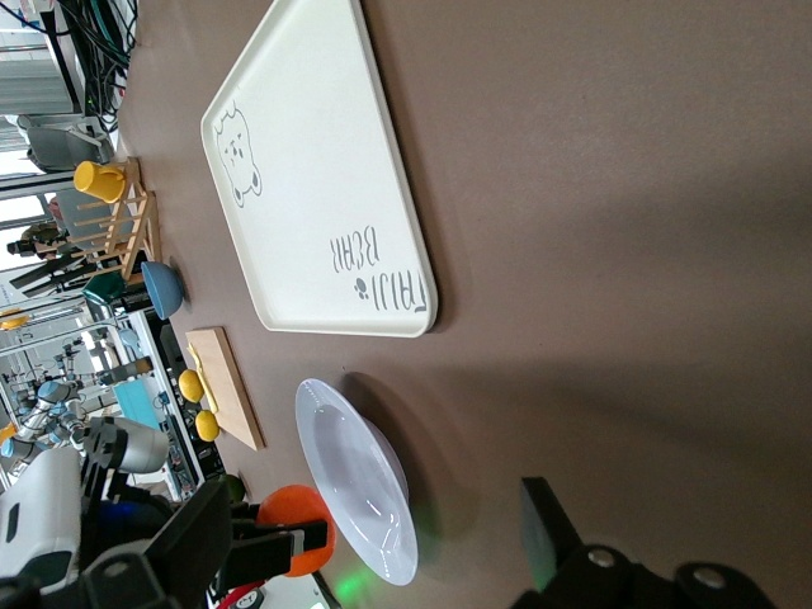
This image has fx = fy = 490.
**Question:** With depth held fixed, what translation aligns the gripper with the plate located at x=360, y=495? Answer in a sentence.
**Answer:** To center the plate on the tool axis, the gripper moves 39 mm to the left and 192 mm down.

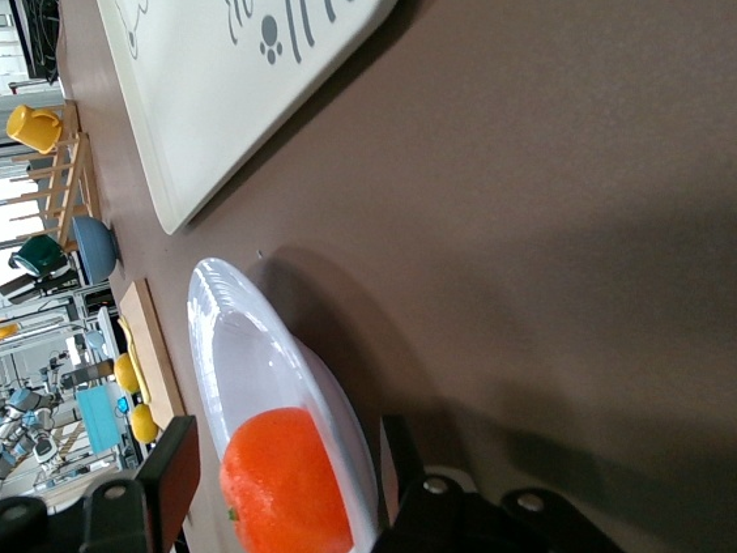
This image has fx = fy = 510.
**Question:** With depth held fixed, what translation aligns the gripper with the orange located at x=288, y=485? Answer in a sentence.
**Answer:** To center the orange located at x=288, y=485 on the tool axis, the gripper moves 3 mm to the left and 43 mm down.

